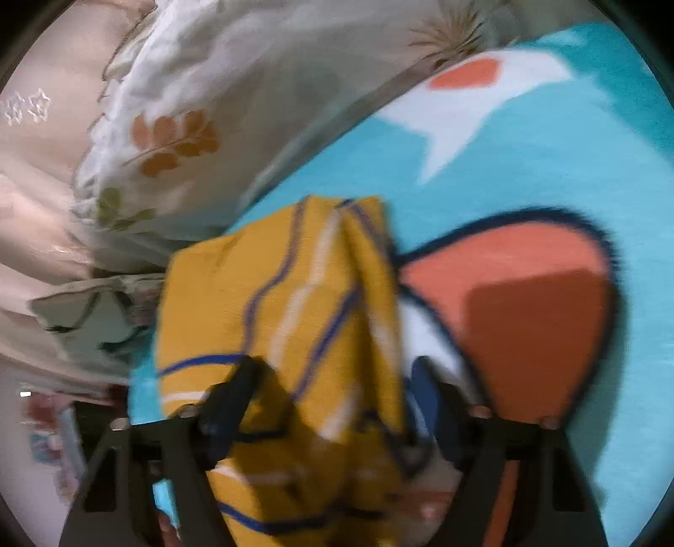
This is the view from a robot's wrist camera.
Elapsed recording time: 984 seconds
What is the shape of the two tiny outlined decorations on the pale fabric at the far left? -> Star-shaped
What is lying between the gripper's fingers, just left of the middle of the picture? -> It is a crumpled yellow cloth with dark blue and white stripes.
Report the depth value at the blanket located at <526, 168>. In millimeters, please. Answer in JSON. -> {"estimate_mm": 89}
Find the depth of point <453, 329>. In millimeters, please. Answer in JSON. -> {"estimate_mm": 106}
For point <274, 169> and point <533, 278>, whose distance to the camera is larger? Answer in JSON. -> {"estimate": "point <274, 169>"}
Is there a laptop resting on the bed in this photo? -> No, there is no laptop in the photo.
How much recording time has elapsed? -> 984 seconds
